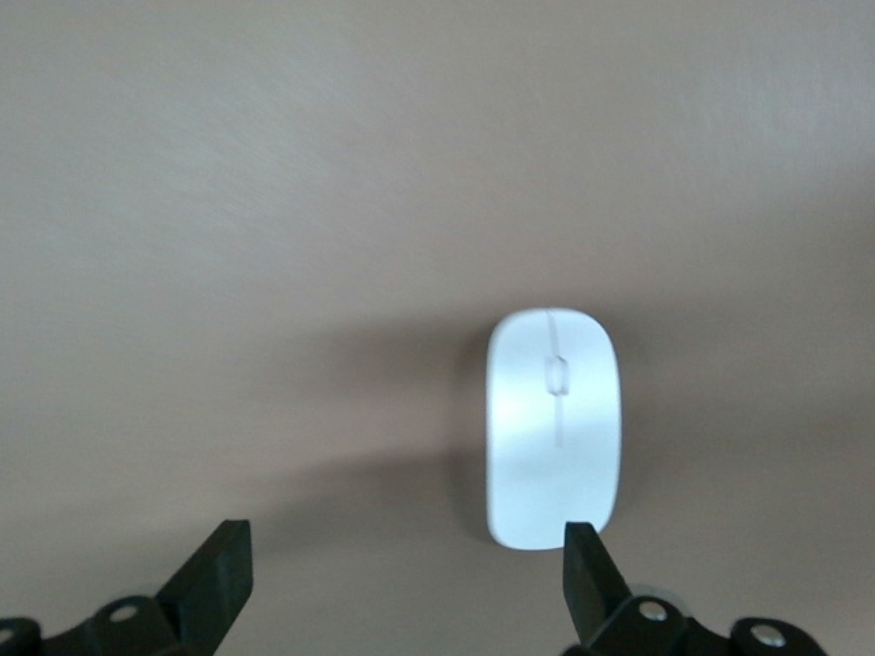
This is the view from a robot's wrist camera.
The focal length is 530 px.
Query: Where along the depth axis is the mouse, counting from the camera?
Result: 22.9 cm.
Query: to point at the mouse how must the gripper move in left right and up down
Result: Right 5.9 cm / up 1.0 cm.
